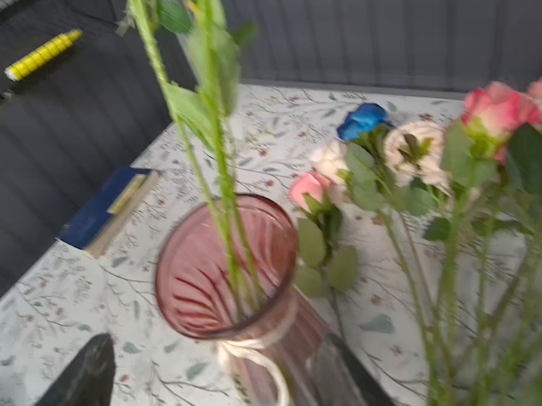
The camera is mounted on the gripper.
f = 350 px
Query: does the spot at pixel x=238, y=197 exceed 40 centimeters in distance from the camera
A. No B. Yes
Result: A. No
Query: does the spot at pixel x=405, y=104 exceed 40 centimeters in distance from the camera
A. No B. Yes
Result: B. Yes
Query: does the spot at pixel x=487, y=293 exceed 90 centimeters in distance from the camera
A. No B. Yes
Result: A. No
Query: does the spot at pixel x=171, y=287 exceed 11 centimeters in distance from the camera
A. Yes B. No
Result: A. Yes
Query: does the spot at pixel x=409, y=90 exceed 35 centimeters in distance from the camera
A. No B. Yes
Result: B. Yes
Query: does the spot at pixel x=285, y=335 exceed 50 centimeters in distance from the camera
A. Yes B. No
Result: B. No
